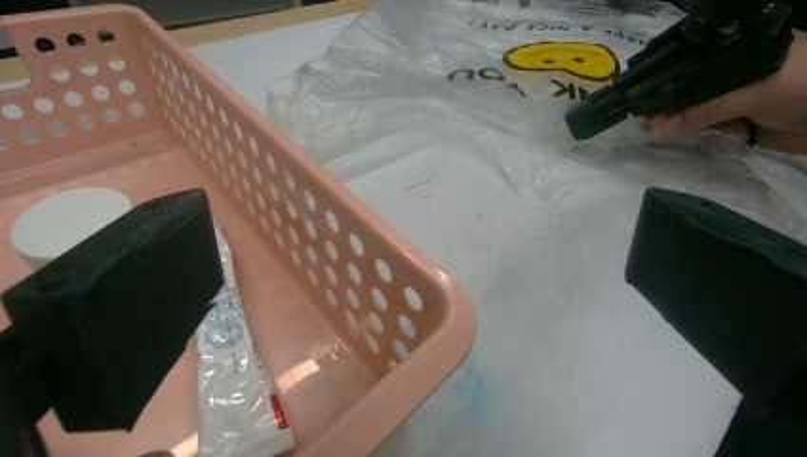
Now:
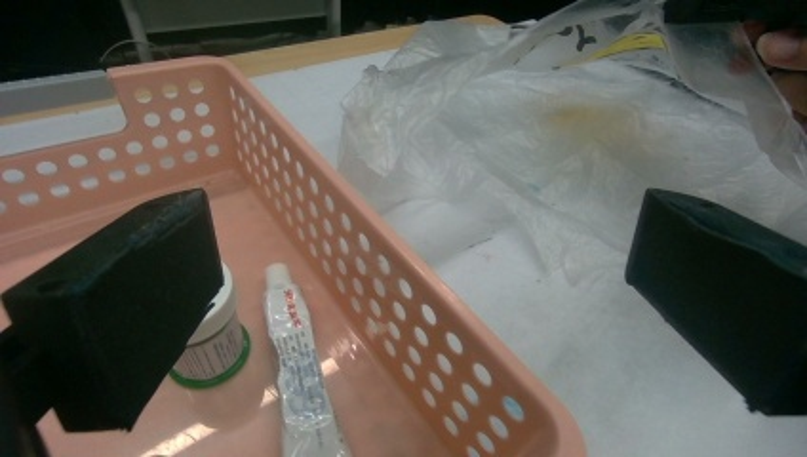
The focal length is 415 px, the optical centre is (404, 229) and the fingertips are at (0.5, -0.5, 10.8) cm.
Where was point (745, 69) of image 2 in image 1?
out of view
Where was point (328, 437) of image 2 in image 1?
[245, 363]
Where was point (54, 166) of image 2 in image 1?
out of view
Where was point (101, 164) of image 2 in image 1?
[8, 123]
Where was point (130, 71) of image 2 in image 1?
[26, 18]
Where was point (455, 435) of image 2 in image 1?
[376, 351]
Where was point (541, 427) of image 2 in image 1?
[434, 308]
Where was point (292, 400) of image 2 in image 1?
[208, 333]
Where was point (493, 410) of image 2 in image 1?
[400, 309]
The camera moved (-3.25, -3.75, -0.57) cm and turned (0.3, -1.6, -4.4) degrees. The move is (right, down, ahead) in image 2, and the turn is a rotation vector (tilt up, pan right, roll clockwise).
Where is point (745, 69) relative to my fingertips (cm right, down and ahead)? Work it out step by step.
In image 1: out of view, so can't triangulate
Depth ≈ 24.3 cm
Right of the camera ≈ 20.2 cm
Down from the camera ≈ -9.5 cm
Offset = (right, down, depth) − fingertips = (20.2, -9.5, 24.3) − (0.5, -0.5, 10.8) = (19.7, -9.0, 13.5) cm
Would closing now pinch that exact spot? no
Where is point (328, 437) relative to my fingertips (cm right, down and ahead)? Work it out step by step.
In image 1: (245, 363)
Lens distortion: small
Without the rotation = (245, 363) rotated by (-0.3, 1.6, 4.4) degrees = (248, 352)
Shift in y = 352 − 437 = -85 px
Pixels from centre = 352 − 229 = 123 px
Depth = (focal length × move down − pixels from centre × move ahead) ÷ shift = (415 × (-3.75) − 123 × (-0.57)) ÷ (-85) = (-1556.25 − (-70.11)) ÷ (-85) = -1486.14 ÷ (-85) = 17.5 cm
Right of the camera = (x − centre x) × depth ÷ focal length = (328 − 404) × 17.5 ÷ 415 = -3.2 cm
Down from the camera = (y − centre y) × depth ÷ focal length = (437 − 229) × 17.5 ÷ 415 = 8.8 cm
Offset = (right, down, depth) − fingertips = (-3.2, 8.8, 17.5) − (0.5, -0.5, 10.8) = (-3.7, 9.3, 6.7) cm
Would closing now pinch that exact spot? no
